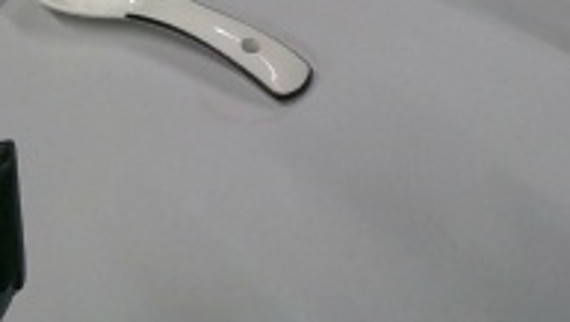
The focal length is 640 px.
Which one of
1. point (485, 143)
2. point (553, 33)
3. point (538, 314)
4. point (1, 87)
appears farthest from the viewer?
point (1, 87)

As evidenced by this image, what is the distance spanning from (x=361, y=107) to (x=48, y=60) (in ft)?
0.379

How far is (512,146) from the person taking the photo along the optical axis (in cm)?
17.3

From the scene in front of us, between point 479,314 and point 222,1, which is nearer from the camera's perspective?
point 479,314

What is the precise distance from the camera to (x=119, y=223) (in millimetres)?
178

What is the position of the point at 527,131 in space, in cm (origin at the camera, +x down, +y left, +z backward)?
(-0.8, -6.5, -17.5)

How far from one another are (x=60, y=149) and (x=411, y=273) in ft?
0.371

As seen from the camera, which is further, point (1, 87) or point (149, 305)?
point (1, 87)

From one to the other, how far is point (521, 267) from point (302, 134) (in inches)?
2.70

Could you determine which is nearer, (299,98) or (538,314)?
(538,314)

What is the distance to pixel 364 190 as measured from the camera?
172 millimetres

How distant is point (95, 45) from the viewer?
0.744 feet

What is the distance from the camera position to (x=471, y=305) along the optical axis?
0.488ft

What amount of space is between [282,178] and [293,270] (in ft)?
0.093

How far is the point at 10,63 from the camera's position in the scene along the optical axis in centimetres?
22.8

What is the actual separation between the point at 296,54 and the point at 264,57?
0.010m

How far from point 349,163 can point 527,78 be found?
5.8 cm

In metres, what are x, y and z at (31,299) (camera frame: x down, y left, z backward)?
(0.036, 0.066, -0.167)

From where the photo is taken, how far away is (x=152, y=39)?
0.225m

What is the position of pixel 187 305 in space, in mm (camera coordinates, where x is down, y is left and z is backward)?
(35, 24, -160)

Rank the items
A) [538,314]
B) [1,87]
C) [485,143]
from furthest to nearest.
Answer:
[1,87] → [485,143] → [538,314]

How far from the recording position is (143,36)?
226 mm

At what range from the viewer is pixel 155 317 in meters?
0.159
